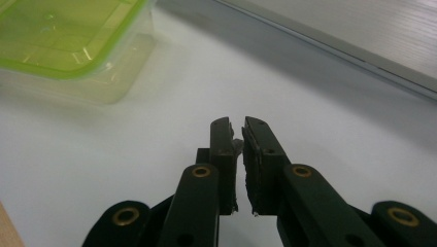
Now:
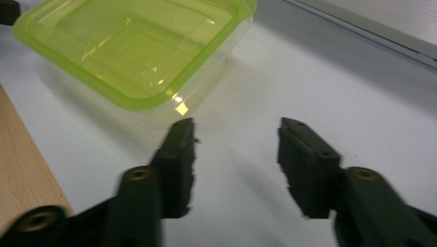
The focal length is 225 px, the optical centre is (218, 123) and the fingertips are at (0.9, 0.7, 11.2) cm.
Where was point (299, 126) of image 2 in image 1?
[221, 159]
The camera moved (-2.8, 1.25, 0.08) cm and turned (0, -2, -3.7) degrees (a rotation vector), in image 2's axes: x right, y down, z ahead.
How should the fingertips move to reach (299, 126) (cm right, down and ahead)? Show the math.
In image 1: (221, 159)
Lens distortion: small
Without the rotation = (221, 159) rotated by (0, 2, 3.7) degrees = (227, 159)
Parallax in x = 227 - 299 = -72 px
Pixels from centre = 227 - 218 = 9 px
Depth = (focal length * move right - pixels from centre * move ahead) / parallax = (225 * (-2.8) - 9 * 0.08) / (-72) = (-630 - 0.72) / (-72) = -630.72 / (-72) = 8.8 cm
Right of the camera = (x - centre x) * depth / focal length = (299 - 218) * 8.8 / 225 = 3.2 cm
Down from the camera = (y - centre y) * depth / focal length = (126 - 123) * 8.8 / 225 = 0.1 cm
From the fingertips = (right, down, depth) - fingertips = (3.2, 0.1, 8.8) - (0.9, 0.7, 11.2) = (2.3, -0.6, -2.4) cm
Between the fingers? maybe
